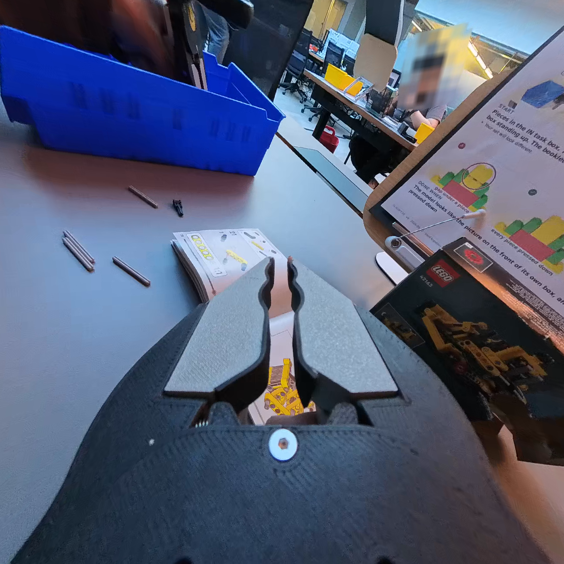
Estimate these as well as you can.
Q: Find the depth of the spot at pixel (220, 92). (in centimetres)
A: 44.9
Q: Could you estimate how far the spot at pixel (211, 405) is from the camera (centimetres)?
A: 6.2
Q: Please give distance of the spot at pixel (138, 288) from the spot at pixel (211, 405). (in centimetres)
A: 17.7
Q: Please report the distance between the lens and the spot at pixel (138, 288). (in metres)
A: 0.202
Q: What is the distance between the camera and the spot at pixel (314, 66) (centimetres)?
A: 446.0
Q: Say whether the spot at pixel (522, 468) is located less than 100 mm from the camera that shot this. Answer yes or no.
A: No.
